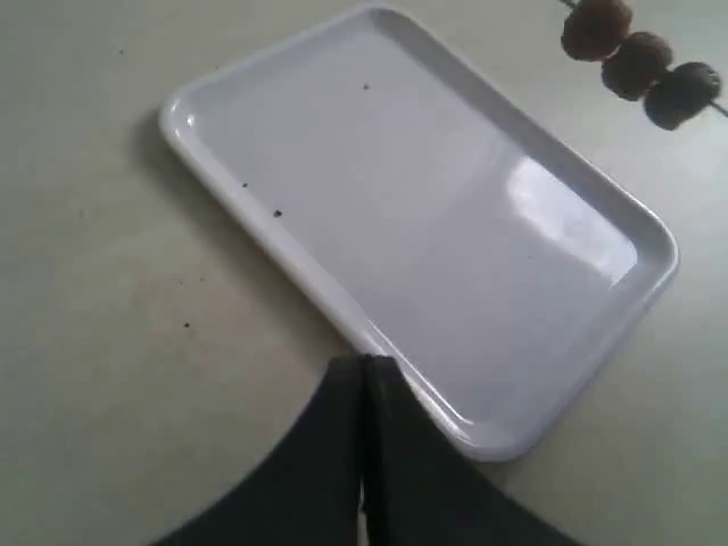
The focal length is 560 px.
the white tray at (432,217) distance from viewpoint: 31.6 centimeters.
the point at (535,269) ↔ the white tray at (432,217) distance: 6.3 centimeters.
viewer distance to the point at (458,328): 28.4 centimeters.
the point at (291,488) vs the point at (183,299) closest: The point at (291,488).
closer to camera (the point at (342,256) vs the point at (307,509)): The point at (307,509).
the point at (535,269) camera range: 31.1 centimeters.
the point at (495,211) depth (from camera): 32.7 centimeters.
